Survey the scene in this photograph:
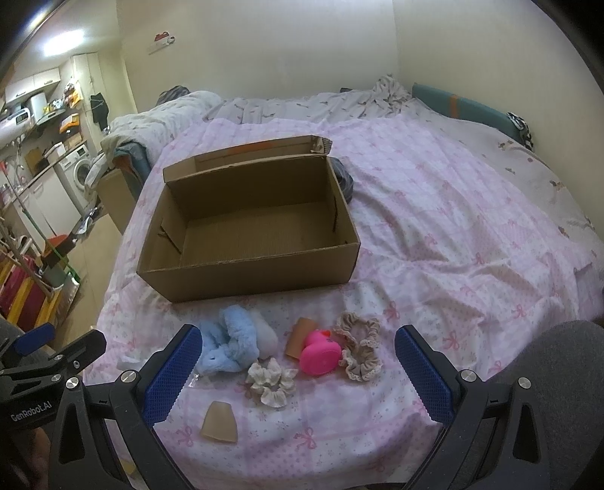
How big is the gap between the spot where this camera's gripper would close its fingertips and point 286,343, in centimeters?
15.5

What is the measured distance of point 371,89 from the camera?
1373 millimetres

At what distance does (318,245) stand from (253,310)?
156 millimetres

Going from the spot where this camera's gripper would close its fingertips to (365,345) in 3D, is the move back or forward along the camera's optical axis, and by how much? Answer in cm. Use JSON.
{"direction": "forward", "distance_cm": 9.8}

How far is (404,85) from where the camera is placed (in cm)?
122.4

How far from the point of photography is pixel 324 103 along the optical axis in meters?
1.158

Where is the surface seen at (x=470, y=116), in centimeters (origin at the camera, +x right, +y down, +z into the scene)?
(87.7, -75.0, 77.5)

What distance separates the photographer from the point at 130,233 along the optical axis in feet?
1.518

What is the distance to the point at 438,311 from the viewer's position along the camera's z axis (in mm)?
254

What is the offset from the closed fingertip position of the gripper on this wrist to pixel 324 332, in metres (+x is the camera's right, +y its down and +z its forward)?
(0.026, 0.042, 0.118)

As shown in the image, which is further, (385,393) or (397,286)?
(397,286)

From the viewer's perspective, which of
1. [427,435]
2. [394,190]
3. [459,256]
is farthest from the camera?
[394,190]

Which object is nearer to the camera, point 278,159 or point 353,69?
point 278,159

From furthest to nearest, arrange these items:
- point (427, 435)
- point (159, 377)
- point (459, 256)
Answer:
point (459, 256) > point (427, 435) > point (159, 377)

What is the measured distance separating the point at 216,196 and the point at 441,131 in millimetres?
1004

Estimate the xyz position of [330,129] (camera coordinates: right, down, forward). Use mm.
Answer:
(113, -493, 765)

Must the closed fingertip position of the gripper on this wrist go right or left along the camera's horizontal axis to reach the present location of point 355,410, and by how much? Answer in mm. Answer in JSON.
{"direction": "right", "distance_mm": 55}

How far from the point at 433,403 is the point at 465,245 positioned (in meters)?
0.357

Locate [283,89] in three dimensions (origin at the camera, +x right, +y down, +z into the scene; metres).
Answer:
(-0.121, -1.268, 1.360)

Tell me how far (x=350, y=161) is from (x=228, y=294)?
0.452 m

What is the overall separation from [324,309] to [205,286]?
0.521 feet

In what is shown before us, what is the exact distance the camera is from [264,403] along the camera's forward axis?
19.9 cm

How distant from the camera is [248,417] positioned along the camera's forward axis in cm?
20.1

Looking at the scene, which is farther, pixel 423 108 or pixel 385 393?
pixel 423 108

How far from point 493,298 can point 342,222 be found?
9.54 inches

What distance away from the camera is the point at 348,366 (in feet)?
0.721

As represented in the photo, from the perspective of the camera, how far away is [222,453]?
0.169m
